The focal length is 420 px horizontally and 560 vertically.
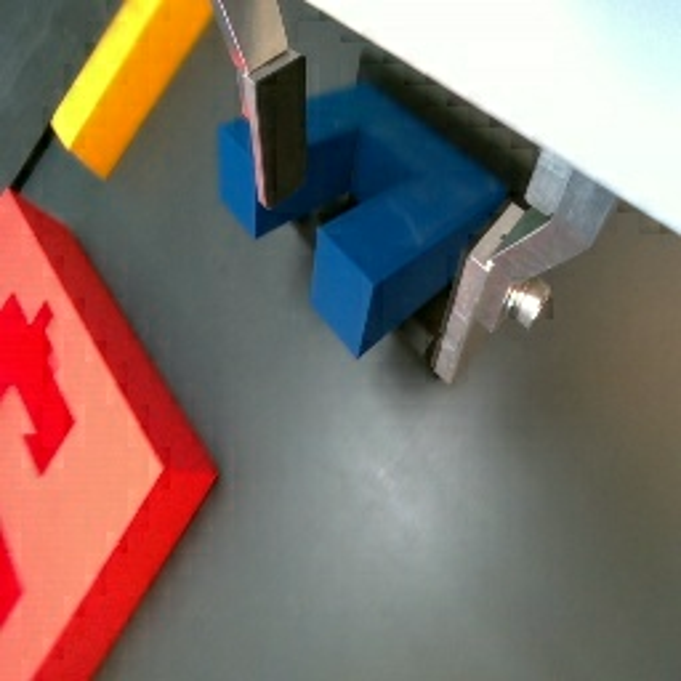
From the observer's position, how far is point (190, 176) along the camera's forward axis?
322mm

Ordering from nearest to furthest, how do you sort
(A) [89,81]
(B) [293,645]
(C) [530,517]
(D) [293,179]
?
(D) [293,179] → (C) [530,517] → (B) [293,645] → (A) [89,81]

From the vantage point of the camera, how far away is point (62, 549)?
22.6cm

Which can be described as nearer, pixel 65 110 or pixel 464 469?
pixel 464 469

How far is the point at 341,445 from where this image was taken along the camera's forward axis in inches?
9.43

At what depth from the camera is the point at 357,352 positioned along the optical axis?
6.63 inches

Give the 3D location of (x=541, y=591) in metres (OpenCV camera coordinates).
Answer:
(0.098, 0.087, 0.193)

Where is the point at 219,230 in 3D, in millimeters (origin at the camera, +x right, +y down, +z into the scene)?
(-82, -62, 302)

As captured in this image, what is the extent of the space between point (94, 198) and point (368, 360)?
0.272 m

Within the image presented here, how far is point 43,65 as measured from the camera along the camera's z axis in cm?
37.7

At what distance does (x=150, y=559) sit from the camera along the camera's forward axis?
247mm

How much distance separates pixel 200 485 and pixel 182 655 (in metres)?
0.078

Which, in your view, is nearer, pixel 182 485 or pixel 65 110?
pixel 182 485

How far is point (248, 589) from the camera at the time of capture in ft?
0.793

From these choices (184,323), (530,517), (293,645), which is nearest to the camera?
(530,517)

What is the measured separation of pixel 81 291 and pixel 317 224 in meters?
0.180

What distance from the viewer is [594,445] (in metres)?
0.197

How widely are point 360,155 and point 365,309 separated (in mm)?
91

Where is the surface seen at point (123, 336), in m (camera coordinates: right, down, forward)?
(-0.146, -0.004, 0.290)

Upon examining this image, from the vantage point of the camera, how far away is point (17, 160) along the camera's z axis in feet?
1.272

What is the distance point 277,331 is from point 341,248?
0.120m

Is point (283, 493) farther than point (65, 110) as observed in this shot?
No

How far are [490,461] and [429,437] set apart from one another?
0.032 m
